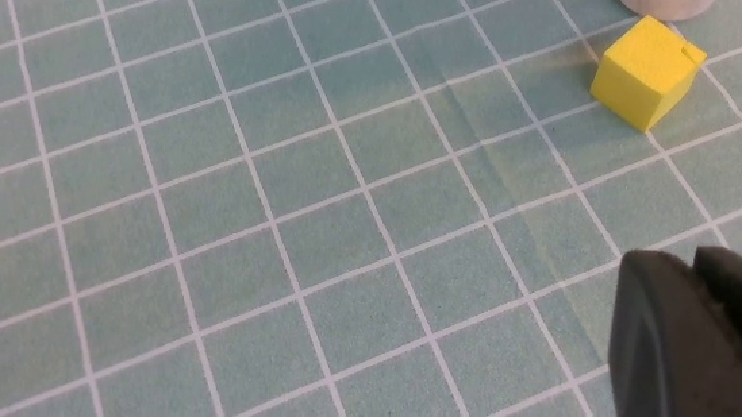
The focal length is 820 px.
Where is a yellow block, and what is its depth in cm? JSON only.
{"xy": [649, 69], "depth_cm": 39.8}
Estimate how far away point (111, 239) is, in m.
0.396
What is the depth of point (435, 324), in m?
0.369
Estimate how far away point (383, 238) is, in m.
0.393
